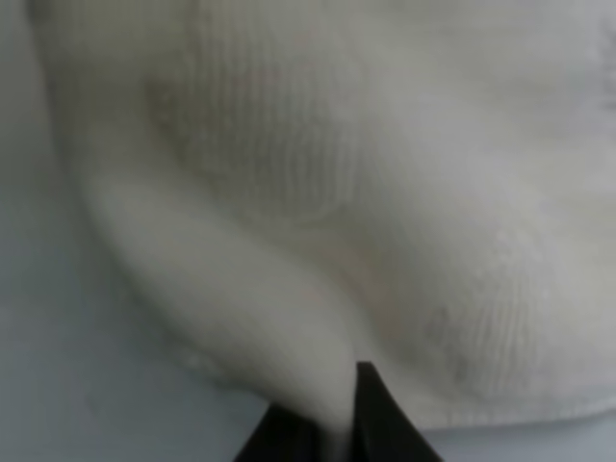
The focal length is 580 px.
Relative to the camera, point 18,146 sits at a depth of 0.108 m.
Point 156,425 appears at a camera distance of 0.123 m.
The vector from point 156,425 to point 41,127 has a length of 0.064 m.
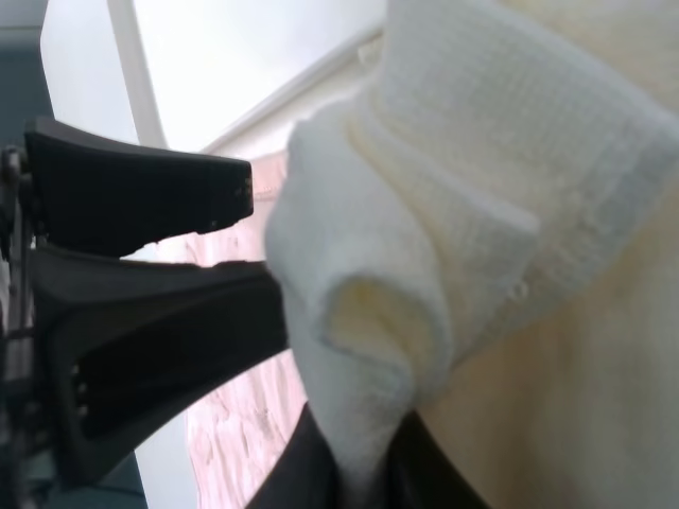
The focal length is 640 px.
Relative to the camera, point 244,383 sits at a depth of 0.333 m.
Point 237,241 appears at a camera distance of 0.313 m.
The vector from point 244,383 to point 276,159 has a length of 0.127 m.
